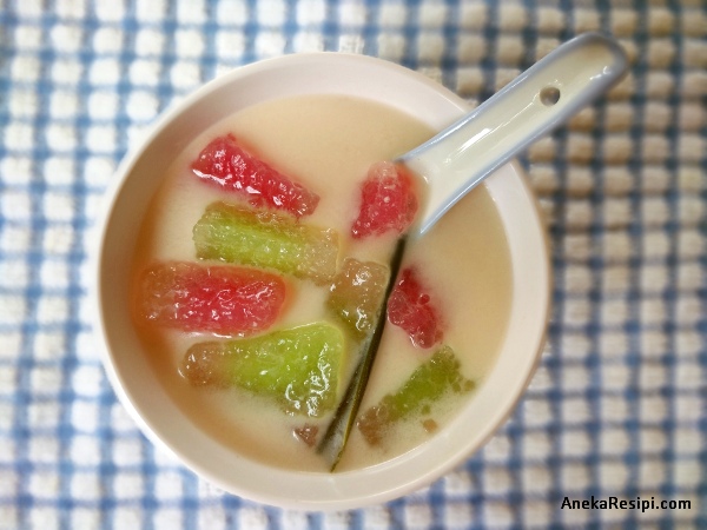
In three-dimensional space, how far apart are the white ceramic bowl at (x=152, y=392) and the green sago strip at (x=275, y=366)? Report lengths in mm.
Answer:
33 millimeters
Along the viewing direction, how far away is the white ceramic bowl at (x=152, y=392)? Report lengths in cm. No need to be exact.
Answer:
30 centimeters
